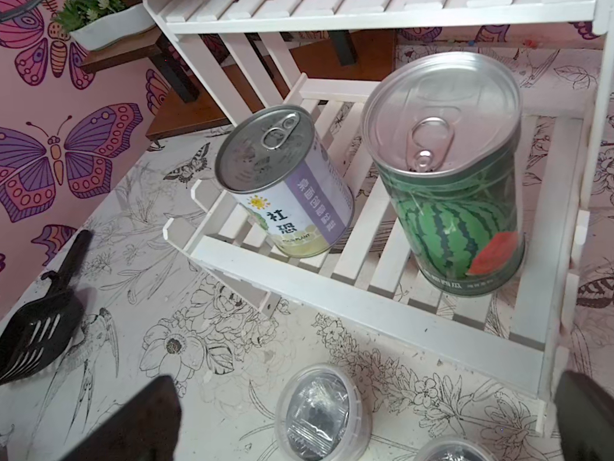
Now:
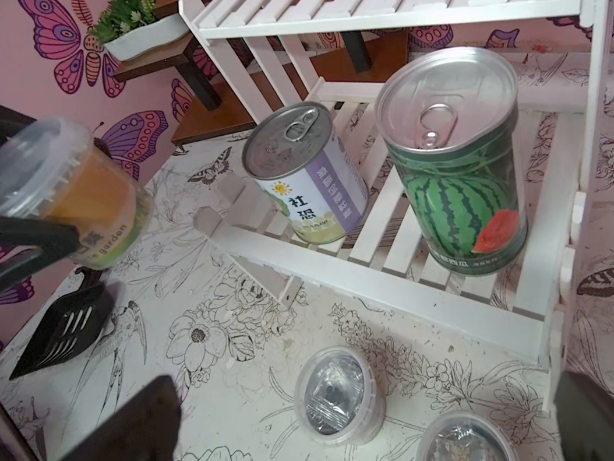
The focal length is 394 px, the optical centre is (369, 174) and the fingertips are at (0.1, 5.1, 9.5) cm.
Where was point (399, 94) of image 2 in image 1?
[388, 103]
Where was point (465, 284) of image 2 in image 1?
[457, 305]
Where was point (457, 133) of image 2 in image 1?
[454, 153]
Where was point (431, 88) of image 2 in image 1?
[424, 98]
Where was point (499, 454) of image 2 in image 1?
out of view
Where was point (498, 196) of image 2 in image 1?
[497, 218]
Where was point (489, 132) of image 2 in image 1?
[490, 154]
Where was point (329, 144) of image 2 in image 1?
[311, 153]
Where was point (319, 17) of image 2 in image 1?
[299, 14]
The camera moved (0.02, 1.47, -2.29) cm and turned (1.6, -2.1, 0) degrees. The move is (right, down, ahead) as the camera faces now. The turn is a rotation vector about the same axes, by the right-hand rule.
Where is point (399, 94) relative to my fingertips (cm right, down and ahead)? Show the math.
In image 1: (388, 103)
Lens distortion: small
With the camera's turn undone = (388, 103) rotated by (-1.6, 2.1, 0) degrees = (402, 114)
Parallax in y = 114 - 94 = 20 px
Pixels from centre = 114 - 174 = -60 px
Depth = (focal length * move down - pixels from centre * move ahead) / parallax = (394 * 1.47 - (-60) * (-2.29)) / 20 = (579.18 - 137.4) / 20 = 441.78 / 20 = 22.1 cm
Right of the camera: about 1.7 cm
Down from the camera: about -4.2 cm
Offset = (right, down, depth) - fingertips = (1.7, -4.2, 22.1) - (0.1, 5.1, 9.5) = (1.6, -9.3, 12.6) cm
Would the fingertips close on that exact spot? no
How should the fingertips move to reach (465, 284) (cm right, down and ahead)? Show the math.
In image 1: (457, 305)
Lens distortion: small
With the camera's turn undone = (457, 305) rotated by (-1.6, 2.1, 0) degrees = (473, 319)
Parallax in y = 319 - 284 = 35 px
Pixels from centre = 319 - 174 = 145 px
Depth = (focal length * move down - pixels from centre * move ahead) / parallax = (394 * 1.47 - 145 * (-2.29)) / 35 = (579.18 - (-332.05)) / 35 = 911.23 / 35 = 26.0 cm
Right of the camera: about 6.4 cm
Down from the camera: about 6.7 cm
Offset = (right, down, depth) - fingertips = (6.4, 6.7, 26.0) - (0.1, 5.1, 9.5) = (6.3, 1.6, 16.5) cm
Would the fingertips close on that exact spot? no
